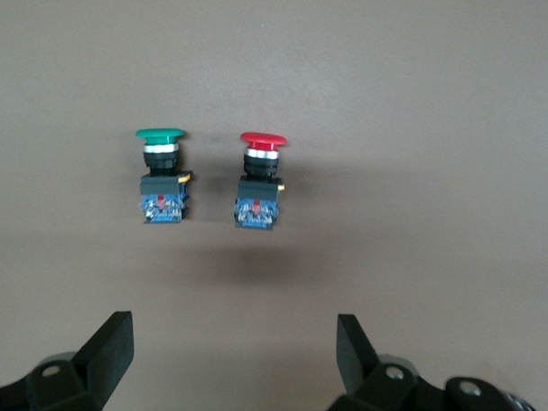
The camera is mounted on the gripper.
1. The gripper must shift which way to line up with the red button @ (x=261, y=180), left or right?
right
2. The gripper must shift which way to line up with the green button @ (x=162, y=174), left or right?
left
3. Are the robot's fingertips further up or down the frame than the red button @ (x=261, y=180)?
down
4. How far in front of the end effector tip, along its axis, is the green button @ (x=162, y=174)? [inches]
5.3 inches
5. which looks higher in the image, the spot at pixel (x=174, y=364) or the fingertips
the fingertips
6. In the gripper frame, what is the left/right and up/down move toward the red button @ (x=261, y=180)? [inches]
right by 0.5 inches and up by 2.3 inches
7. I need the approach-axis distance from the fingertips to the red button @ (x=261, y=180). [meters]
0.136 meters
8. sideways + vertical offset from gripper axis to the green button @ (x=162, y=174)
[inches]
left by 2.8 inches and up by 2.4 inches
